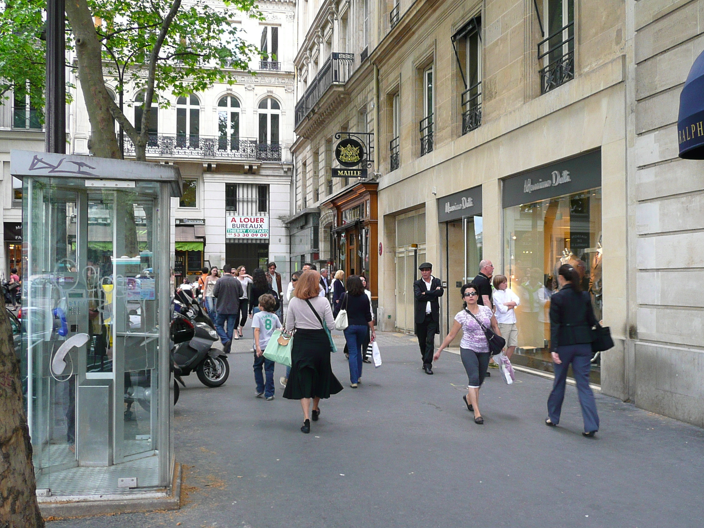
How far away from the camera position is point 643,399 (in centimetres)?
889

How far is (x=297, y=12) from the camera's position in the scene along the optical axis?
3735cm

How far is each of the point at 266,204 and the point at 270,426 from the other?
3358 centimetres

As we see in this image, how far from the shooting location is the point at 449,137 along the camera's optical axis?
16.4 meters

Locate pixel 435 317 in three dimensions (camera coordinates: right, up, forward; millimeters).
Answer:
(1394, -894, 12383)

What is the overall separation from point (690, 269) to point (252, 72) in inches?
525

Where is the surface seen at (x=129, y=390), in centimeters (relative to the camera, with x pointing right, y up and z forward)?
(-168, -96, 570)

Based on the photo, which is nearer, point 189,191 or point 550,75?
point 550,75

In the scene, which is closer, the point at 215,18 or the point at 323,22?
the point at 215,18

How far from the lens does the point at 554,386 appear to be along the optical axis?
25.8 feet

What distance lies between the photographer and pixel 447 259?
54.6 feet

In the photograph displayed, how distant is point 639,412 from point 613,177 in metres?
3.15

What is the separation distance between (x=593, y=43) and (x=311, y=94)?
20.4 m

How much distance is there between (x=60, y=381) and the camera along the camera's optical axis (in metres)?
5.48

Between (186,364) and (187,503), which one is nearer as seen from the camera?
(187,503)

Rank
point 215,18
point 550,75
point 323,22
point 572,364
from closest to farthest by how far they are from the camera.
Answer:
point 572,364 → point 550,75 → point 215,18 → point 323,22

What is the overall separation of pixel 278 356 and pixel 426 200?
1008cm

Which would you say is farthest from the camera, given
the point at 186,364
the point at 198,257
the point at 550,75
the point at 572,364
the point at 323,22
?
the point at 198,257

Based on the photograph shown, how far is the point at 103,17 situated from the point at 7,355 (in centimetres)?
1488

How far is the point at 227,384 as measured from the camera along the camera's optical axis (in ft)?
37.0

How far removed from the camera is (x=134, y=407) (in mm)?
5702

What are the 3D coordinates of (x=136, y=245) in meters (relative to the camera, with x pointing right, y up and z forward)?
(-1.62, 0.14, 5.70)

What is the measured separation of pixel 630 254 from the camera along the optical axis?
9459mm
